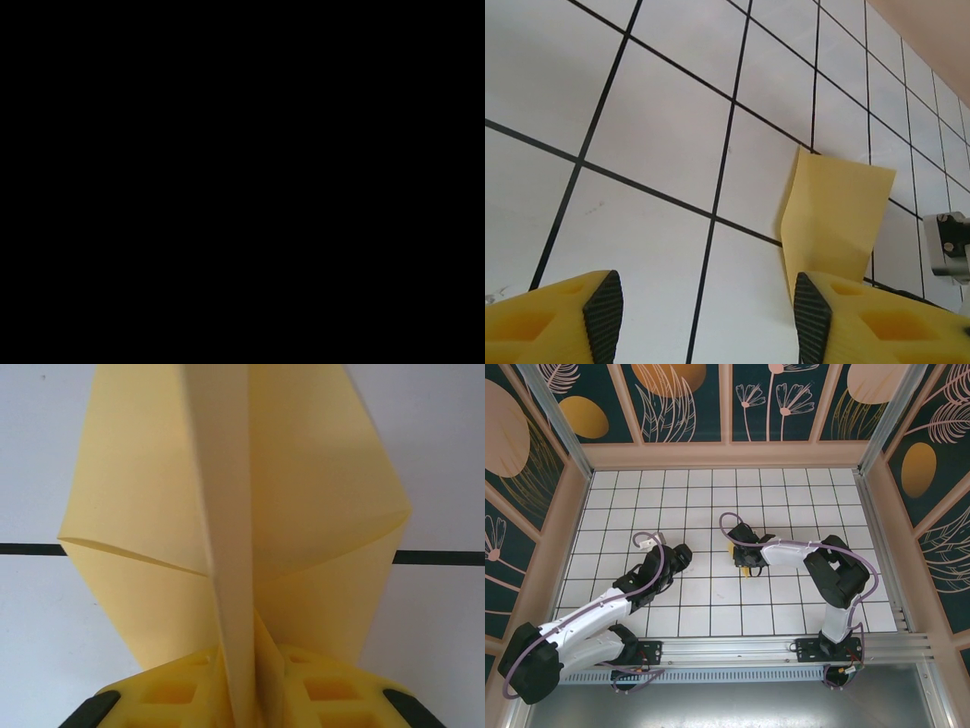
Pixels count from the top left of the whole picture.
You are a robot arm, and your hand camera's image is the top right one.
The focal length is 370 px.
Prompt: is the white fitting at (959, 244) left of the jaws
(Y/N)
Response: N

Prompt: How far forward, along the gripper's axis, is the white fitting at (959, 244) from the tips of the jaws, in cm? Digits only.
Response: 11.2

